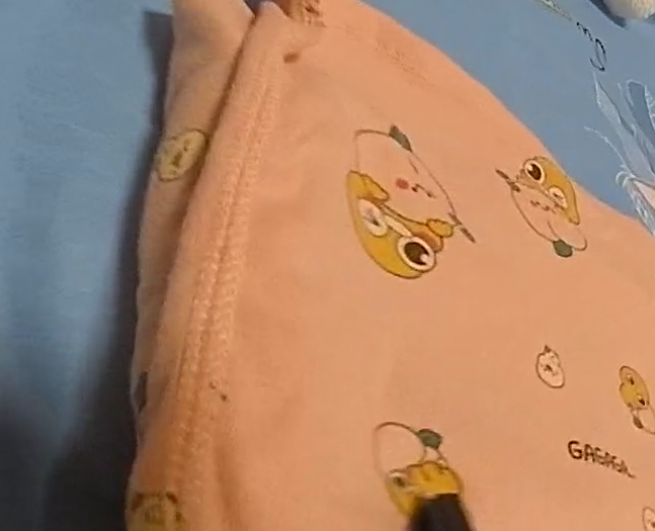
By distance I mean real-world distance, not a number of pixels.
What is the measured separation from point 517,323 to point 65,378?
0.12 meters

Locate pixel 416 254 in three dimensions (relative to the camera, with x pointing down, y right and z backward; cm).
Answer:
(-0.3, 2.2, -15.3)

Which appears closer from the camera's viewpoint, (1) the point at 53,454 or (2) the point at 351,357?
(1) the point at 53,454

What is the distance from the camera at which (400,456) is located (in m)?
0.12

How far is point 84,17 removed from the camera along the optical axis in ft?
0.48

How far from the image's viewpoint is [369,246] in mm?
144

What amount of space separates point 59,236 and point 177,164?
28 mm

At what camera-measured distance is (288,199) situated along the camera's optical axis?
133 mm

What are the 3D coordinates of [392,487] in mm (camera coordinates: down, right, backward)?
(42, 12, -112)

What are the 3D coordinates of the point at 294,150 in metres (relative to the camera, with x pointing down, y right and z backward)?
(-0.027, -0.008, -0.143)

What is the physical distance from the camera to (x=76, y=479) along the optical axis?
97mm

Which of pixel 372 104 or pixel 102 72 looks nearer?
pixel 102 72

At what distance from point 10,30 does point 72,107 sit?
2.9cm

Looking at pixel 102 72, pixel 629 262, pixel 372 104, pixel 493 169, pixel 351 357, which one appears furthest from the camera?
pixel 629 262

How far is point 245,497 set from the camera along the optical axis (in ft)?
0.31

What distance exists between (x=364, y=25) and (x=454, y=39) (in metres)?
0.09

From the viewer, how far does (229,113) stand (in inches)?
5.08

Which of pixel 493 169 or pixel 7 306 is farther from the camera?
pixel 493 169

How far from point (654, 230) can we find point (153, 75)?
288 mm

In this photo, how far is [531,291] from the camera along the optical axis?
0.18 meters

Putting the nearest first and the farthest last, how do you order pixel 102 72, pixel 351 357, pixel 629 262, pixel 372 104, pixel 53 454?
pixel 53 454, pixel 351 357, pixel 102 72, pixel 372 104, pixel 629 262

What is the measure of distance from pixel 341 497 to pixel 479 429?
46 millimetres

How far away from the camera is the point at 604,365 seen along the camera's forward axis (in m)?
0.19
